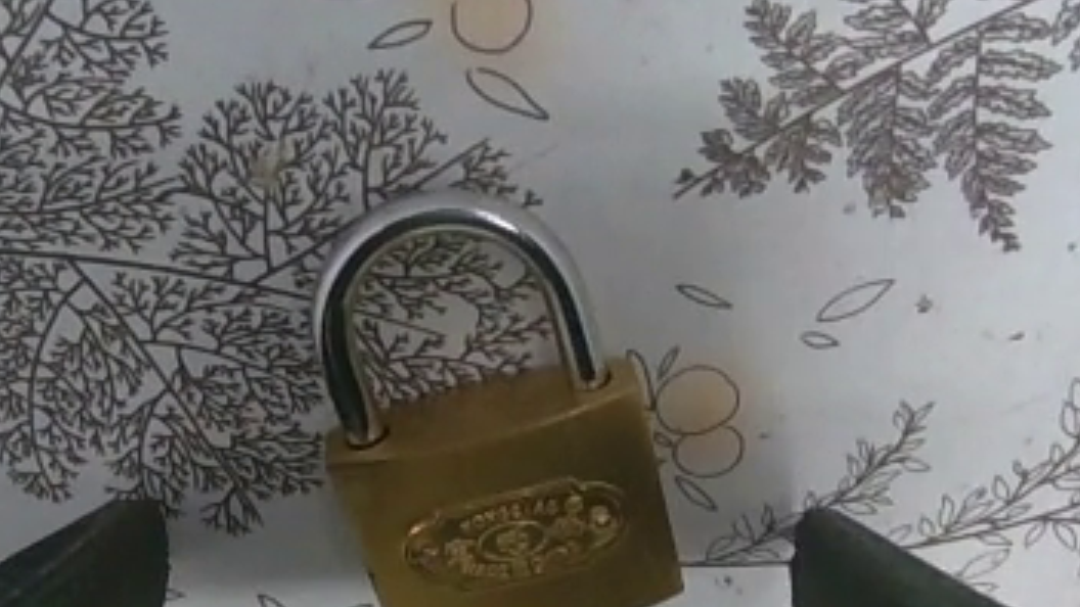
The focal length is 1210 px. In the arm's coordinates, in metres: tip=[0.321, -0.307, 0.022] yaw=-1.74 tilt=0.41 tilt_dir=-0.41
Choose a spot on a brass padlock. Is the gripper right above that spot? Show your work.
Brass padlock: pixel (504, 501)
Going straight down, the gripper lands at: (474, 533)
Error right in the image ≈ 0.002 m
Error up in the image ≈ 0.011 m
Image right, in the arm's axes = (cos(yaw), sin(yaw)) = (cos(-1.74), sin(-1.74)) = (-0.168, -0.986)
Image up, in the arm's axes = (-sin(yaw), cos(yaw)) = (0.986, -0.168)
Move = error right × image right + error up × image up = 0.002 × (-0.168, -0.986) + 0.011 × (0.986, -0.168) = (0.011, -0.004) m
New position = tip + move = (0.321, -0.307) + (0.011, -0.004) = (0.332, -0.311) m
Distance to move = √(0.011² + (-0.004)²) = 0.012 m
Lined up (within 0.02 m)? 0.012 < 0.02, so yes
